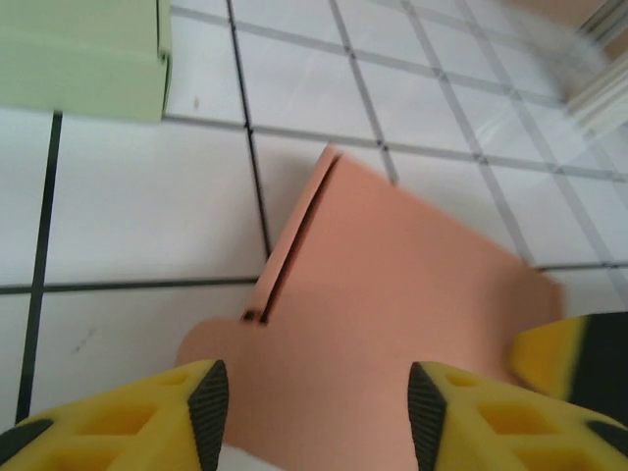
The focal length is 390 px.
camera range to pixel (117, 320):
16 centimeters
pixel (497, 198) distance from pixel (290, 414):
25 centimeters
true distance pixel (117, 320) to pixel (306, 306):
8 centimeters
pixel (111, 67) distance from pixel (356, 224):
13 centimeters
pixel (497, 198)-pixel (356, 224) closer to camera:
Pixel (356, 224)
